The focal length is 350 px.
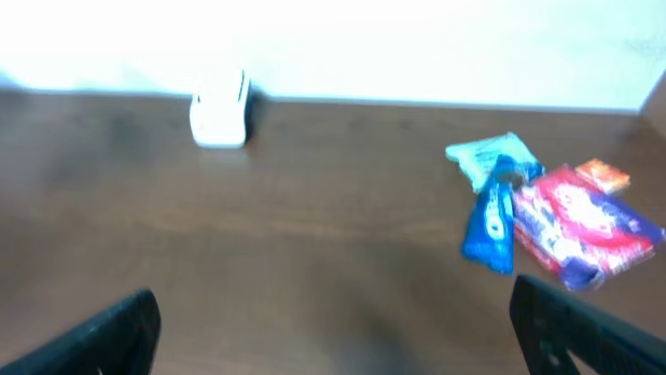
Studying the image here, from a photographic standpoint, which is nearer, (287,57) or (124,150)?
(124,150)

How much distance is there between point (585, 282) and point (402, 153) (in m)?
0.298

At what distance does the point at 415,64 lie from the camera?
2.085 feet

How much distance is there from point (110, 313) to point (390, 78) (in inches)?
25.46

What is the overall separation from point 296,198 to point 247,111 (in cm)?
20.2

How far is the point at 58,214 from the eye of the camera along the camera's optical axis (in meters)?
0.472

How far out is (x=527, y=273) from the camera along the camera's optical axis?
1.361ft

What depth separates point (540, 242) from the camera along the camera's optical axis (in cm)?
41.0

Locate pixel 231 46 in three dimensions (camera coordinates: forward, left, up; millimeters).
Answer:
(632, 187, 258)

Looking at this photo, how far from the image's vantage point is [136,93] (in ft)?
2.335

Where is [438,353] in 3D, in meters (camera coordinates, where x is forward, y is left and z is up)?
(0.348, -0.104, -0.164)

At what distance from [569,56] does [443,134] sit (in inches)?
10.11

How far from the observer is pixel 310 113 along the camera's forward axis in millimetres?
664

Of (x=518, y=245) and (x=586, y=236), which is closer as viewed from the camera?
(x=586, y=236)

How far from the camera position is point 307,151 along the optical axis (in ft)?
1.898

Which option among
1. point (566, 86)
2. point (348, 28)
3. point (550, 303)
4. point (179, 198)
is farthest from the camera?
point (566, 86)

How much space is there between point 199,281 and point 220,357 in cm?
9.4

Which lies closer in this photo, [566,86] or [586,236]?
[586,236]

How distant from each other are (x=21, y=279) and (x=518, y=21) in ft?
2.605

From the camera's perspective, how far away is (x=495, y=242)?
1.372ft

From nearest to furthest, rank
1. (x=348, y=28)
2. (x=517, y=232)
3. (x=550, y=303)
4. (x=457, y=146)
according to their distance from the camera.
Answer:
(x=550, y=303), (x=517, y=232), (x=457, y=146), (x=348, y=28)

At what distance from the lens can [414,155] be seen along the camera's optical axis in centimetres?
57.4

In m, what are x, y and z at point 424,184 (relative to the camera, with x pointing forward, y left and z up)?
(0.525, -0.136, 0.004)
